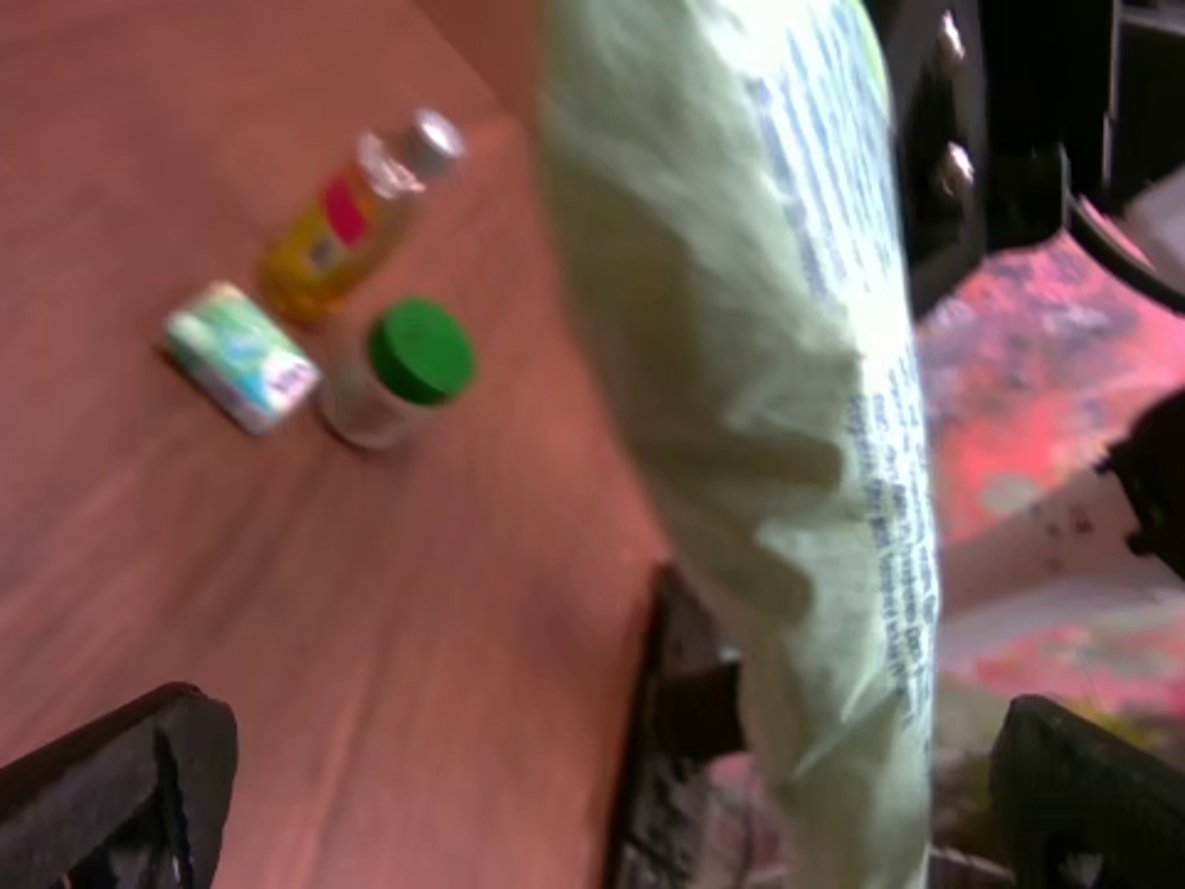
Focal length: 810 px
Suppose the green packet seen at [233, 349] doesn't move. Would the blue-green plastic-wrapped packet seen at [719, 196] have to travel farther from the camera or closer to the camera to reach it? farther
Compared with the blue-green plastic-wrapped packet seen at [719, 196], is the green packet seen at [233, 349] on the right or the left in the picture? left
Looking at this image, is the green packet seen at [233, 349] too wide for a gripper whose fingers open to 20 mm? yes
